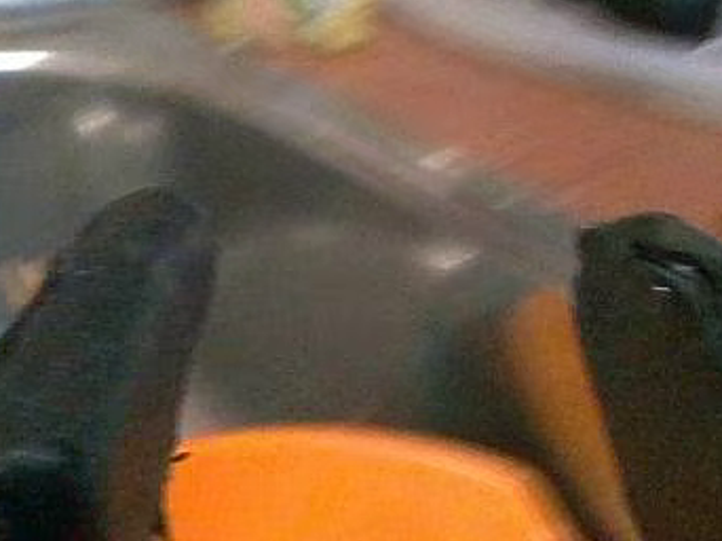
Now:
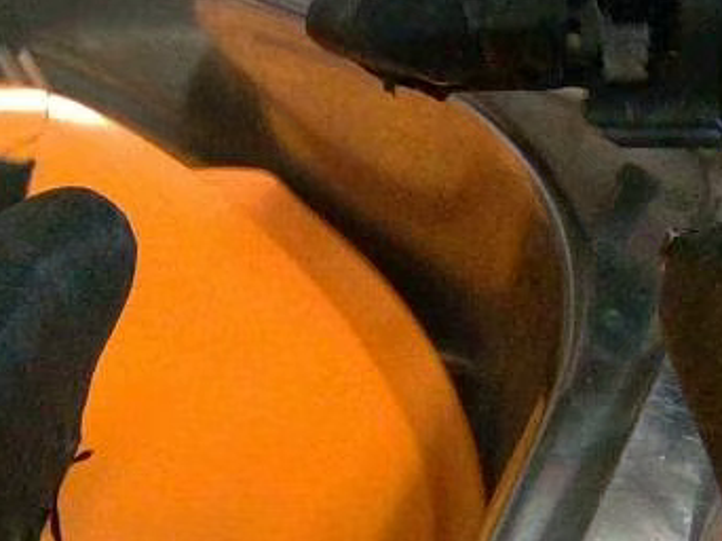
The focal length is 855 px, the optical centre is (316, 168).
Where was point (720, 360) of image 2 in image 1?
on the gripper
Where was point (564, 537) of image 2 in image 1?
out of view
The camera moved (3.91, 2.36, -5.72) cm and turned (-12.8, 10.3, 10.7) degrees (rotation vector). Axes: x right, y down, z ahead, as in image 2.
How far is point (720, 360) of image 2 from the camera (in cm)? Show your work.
Match in image 1: it moves with the camera, so can't triangulate
Estimated depth ≈ 8.8 cm
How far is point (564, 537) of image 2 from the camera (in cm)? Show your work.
Match in image 1: out of view, so can't triangulate
Estimated depth ≈ 15.3 cm
